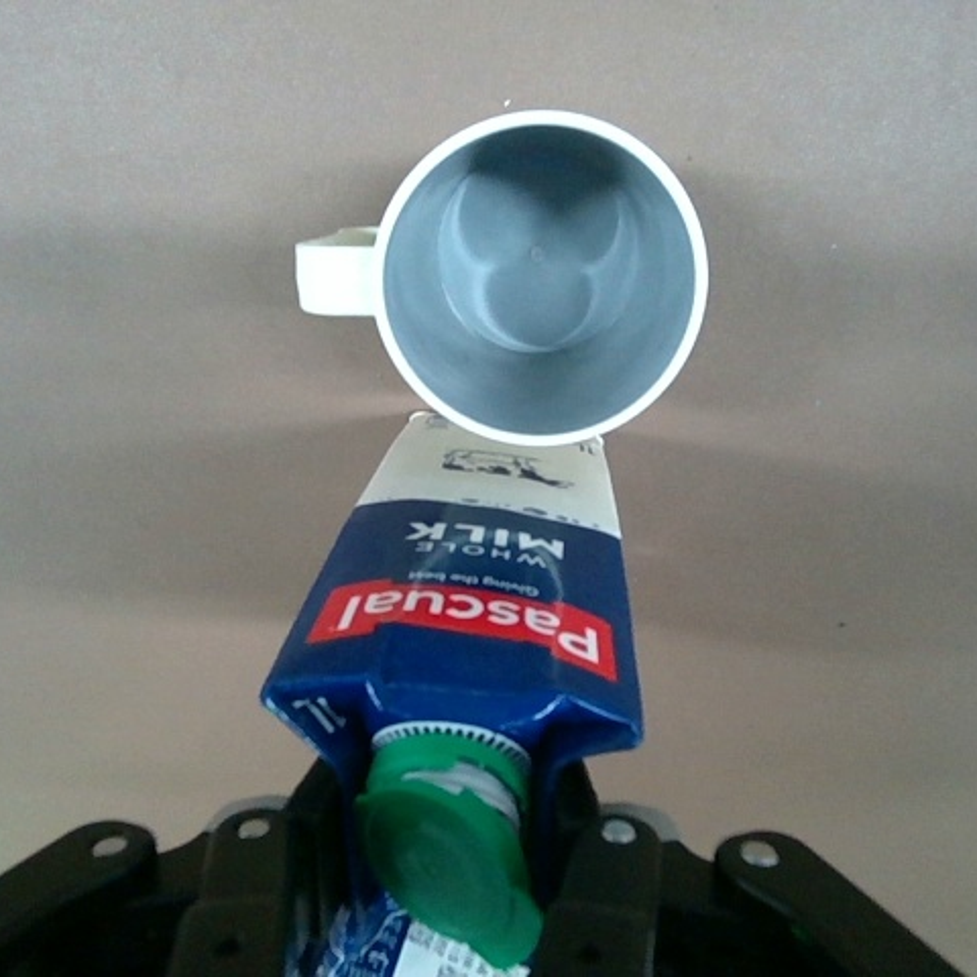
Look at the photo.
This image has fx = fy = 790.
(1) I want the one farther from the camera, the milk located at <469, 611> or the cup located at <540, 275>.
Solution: The cup.
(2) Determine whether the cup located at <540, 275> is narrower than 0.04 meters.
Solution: No.
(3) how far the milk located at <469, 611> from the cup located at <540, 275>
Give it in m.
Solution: 0.166 meters.
